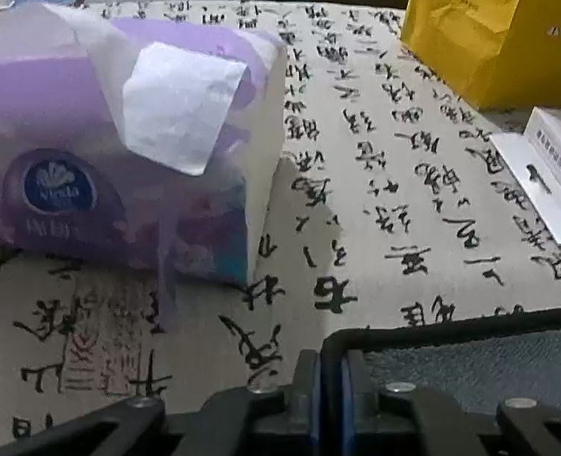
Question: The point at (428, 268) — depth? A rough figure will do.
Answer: 9 inches.

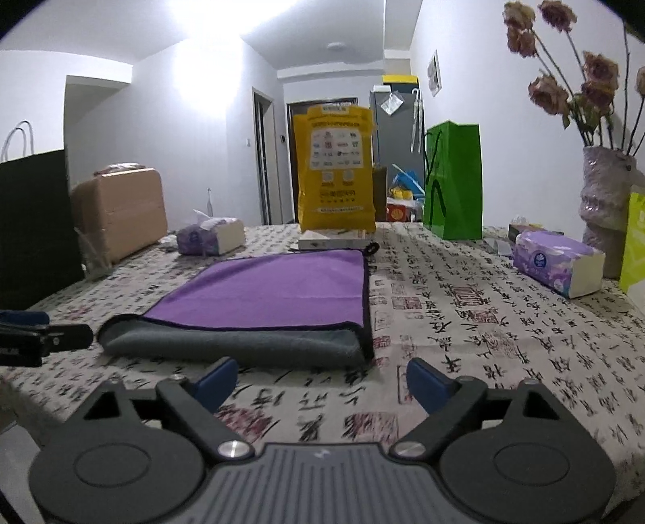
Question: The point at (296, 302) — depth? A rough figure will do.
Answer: 14 inches.

